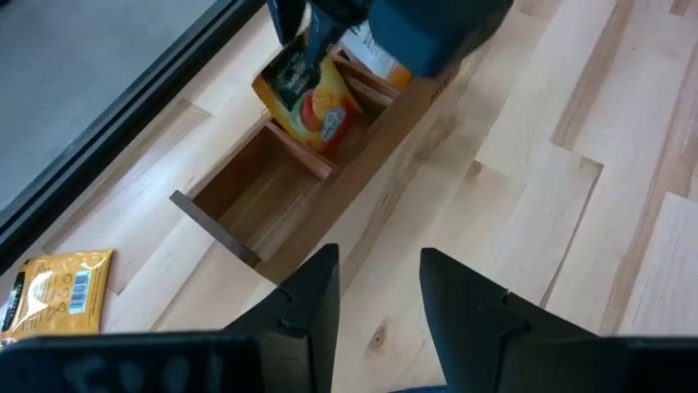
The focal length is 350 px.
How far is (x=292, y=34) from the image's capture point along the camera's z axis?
0.232 meters

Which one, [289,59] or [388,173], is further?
[388,173]

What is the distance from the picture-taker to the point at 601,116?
0.285 m

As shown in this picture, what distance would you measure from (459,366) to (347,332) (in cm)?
17.0

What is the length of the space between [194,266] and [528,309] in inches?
9.95

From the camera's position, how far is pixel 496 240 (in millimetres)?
252

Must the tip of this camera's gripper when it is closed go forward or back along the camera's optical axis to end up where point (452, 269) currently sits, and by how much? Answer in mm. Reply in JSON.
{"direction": "back", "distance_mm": 21}

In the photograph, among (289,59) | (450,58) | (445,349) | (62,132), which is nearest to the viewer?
(445,349)

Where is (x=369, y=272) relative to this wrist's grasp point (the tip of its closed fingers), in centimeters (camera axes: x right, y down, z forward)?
(0.2, 3.3, 14.2)

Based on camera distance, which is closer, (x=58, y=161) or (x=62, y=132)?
(x=58, y=161)

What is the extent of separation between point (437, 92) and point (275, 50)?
0.547 ft

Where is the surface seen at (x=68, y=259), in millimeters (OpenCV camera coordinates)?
(-222, 47, 274)

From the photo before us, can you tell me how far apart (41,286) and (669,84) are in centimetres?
52.6

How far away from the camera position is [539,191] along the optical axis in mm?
264

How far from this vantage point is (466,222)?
0.854 feet

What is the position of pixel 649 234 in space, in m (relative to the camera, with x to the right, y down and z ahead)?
(0.208, 0.024, 0.244)

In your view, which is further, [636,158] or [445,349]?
[636,158]

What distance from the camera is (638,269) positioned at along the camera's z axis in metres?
0.235

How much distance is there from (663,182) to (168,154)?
397 mm

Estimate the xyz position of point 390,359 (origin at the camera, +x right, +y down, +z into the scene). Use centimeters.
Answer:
(2.5, 10.3, 22.8)

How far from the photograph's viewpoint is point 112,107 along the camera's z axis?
0.324 metres

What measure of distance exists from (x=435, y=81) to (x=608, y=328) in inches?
8.29

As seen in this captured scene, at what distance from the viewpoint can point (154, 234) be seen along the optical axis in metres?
0.281

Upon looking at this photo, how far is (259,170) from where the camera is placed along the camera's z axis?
0.925 ft

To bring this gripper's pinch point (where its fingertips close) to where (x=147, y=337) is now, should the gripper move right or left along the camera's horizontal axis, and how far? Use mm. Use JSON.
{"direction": "left", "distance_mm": 31}

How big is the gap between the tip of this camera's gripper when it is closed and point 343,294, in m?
0.147

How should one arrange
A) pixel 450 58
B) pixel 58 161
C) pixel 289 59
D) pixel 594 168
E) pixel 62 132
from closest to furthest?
pixel 450 58
pixel 289 59
pixel 594 168
pixel 58 161
pixel 62 132
